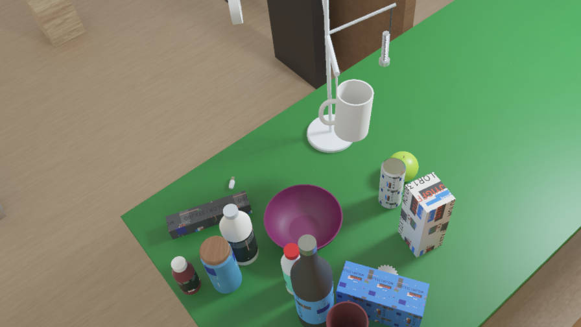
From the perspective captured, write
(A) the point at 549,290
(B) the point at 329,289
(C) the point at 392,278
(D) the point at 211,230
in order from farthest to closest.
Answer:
(A) the point at 549,290
(D) the point at 211,230
(C) the point at 392,278
(B) the point at 329,289

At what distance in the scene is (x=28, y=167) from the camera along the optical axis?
2.506 meters

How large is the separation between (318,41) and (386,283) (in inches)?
64.72

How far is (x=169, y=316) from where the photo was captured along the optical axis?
6.485 ft

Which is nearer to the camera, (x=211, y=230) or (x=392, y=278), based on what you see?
(x=392, y=278)

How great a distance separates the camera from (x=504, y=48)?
4.914 ft

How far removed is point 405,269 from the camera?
1.107 metres

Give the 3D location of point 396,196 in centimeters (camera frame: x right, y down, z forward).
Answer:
(24.0, 7.6, 116.1)

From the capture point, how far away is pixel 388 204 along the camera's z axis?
1183 millimetres

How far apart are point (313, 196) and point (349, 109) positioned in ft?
0.828

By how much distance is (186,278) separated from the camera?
3.467 ft

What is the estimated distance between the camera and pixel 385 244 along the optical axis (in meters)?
1.147

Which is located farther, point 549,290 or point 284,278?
point 549,290

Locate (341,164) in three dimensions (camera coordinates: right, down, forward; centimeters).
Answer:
(12.8, 0.2, 129.4)

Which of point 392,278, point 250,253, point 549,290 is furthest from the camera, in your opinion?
point 549,290

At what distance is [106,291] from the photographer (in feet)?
6.769

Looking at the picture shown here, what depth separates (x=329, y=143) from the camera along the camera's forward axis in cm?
132.2

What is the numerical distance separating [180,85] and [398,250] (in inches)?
75.89

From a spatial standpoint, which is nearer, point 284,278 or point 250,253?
point 284,278

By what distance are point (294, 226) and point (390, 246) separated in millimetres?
222

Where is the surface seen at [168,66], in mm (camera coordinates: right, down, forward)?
(-680, -542, 2870)

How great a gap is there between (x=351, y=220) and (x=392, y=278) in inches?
8.79

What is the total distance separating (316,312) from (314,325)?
0.067 m
